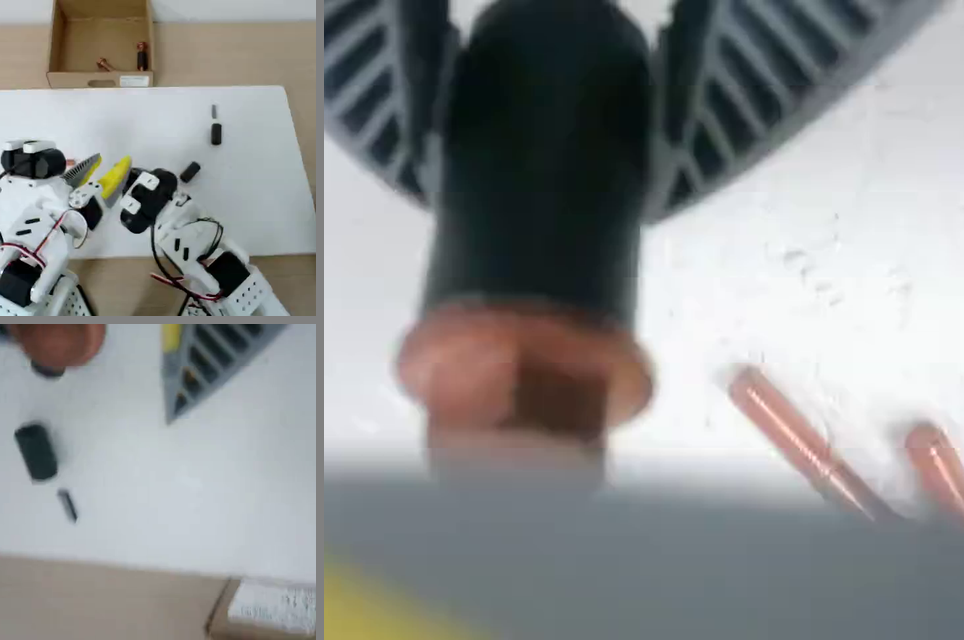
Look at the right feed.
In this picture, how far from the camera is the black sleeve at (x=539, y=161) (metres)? 0.107 m
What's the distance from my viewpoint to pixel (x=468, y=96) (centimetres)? 11.4 cm
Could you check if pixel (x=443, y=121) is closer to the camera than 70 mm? No
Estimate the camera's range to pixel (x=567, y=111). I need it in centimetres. 11.0 cm
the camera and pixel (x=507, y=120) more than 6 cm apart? Yes
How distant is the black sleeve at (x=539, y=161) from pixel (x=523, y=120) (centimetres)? 0.9 cm
